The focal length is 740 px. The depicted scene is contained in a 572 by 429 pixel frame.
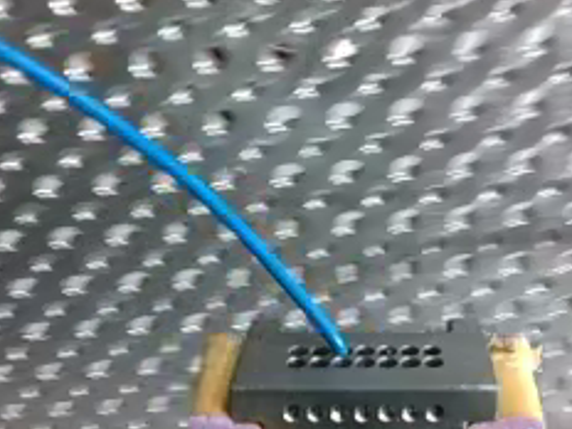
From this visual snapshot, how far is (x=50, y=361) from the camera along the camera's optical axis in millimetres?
299

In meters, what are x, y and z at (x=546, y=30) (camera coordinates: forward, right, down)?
(0.221, 0.078, -0.055)

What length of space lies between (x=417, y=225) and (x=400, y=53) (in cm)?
6.1

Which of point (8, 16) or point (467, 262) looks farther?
point (467, 262)

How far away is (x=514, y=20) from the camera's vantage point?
22.1 centimetres

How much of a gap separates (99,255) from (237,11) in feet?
0.34

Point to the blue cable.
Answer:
(144, 144)

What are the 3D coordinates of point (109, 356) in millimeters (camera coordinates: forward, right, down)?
(294, -68, 55)

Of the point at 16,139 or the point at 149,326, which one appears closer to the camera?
the point at 16,139

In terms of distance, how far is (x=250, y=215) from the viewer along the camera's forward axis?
25.8cm

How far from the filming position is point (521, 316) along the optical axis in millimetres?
271

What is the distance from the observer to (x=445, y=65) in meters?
0.23

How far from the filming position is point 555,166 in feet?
0.79

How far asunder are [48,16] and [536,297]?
0.19m

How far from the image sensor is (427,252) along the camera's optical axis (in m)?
0.26

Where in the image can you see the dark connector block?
(363, 395)

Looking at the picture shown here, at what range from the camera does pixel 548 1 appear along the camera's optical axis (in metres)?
0.22

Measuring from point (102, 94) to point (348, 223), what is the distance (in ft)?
0.29
